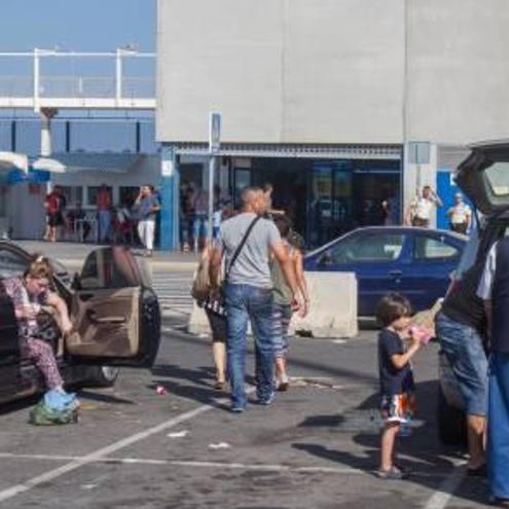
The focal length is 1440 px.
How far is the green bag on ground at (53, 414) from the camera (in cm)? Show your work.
Endpoints: (29, 412), (78, 419)
Physical span ≈ 38.2 cm
Span in pixels = √((78 − 29)² + (419 − 412)²) = 49 px
Depth = focal length × physical span ÷ span in pixels = 1440 × 38.2 ÷ 49 = 1122.6 cm
